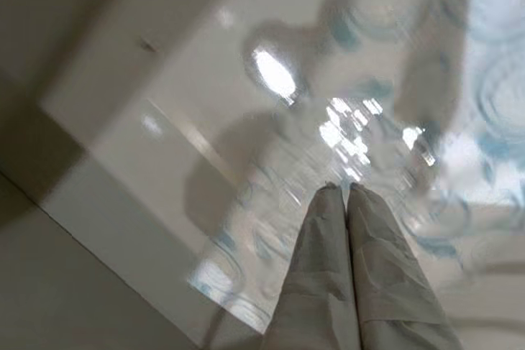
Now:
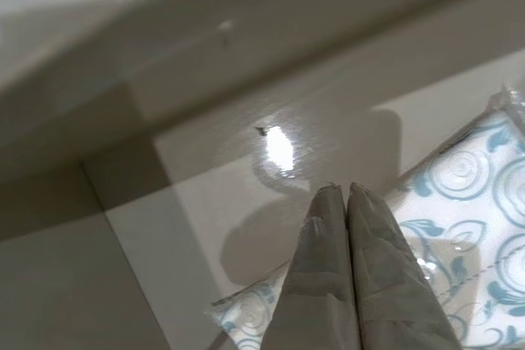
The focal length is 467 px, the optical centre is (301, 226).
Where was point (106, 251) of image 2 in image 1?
[57, 247]
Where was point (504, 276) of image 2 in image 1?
[496, 122]
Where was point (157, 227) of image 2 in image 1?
[97, 203]
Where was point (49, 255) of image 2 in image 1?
out of view
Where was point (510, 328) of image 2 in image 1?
out of view
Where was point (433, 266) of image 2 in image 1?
[399, 141]
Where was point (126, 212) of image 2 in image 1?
[59, 198]
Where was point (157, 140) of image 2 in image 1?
[46, 104]
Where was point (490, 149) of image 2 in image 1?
out of view
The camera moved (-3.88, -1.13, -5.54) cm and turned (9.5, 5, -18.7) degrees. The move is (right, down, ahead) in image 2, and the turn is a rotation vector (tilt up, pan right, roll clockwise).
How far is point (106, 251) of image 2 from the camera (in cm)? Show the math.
In image 1: (57, 247)
Lens distortion: small
Corrected for the turn = (57, 247) rotated by (-9.5, -5, 18.7) degrees = (-5, 236)
Disparity in x = -5 − 106 = -111 px
Pixels from centre = -5 − 301 = -306 px
Depth = (focal length × move right − pixels from centre × move ahead) / disparity = (467 × (-3.88) − (-306) × (-5.54)) / (-111) = (-1811.96 − 1695.24) / (-111) = -3507.2 / (-111) = 31.6 cm
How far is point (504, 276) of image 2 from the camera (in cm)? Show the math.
In image 1: (496, 122)
Lens distortion: small
Corrected for the turn = (496, 122) rotated by (-9.5, -5, 18.7) degrees = (458, 260)
Disparity in x = 458 − 504 = -46 px
Pixels from centre = 458 − 301 = 157 px
Depth = (focal length × move right − pixels from centre × move ahead) / disparity = (467 × (-3.88) − 157 × (-5.54)) / (-46) = (-1811.96 − (-869.78)) / (-46) = -942.18 / (-46) = 20.5 cm
